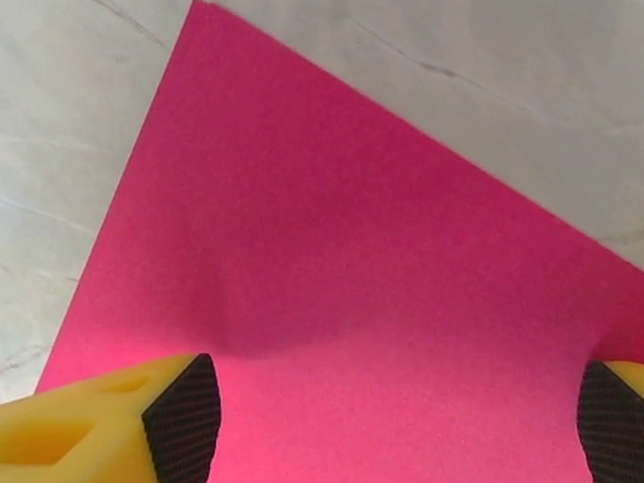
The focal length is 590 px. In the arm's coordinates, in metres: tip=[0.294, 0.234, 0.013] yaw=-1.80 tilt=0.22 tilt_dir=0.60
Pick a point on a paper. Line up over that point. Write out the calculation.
Paper: at (403, 321)
Where the gripper would land: (406, 375)
Gap right in the picture ~ 0.000 m
Gap up in the picture ~ 0.010 m
Picture right, in the arm's axes = (cos(yaw), sin(yaw)) = (cos(-1.80), sin(-1.80)) = (-0.227, -0.974)
Picture up, in the arm's axes = (-sin(yaw), cos(yaw)) = (0.974, -0.227)
Move = gap right * picture right + gap up * picture up = 0.000 * (-0.227, -0.974) + 0.010 * (0.974, -0.227) = (0.010, -0.002) m
New position = tip + move = (0.294, 0.234) + (0.010, -0.002) = (0.304, 0.232) m
Distance to move = sqrt(0.010**2 + (-0.002)**2) = 0.010 m
Lined up already (within 0.02 m)? 0.010 < 0.02, so yes
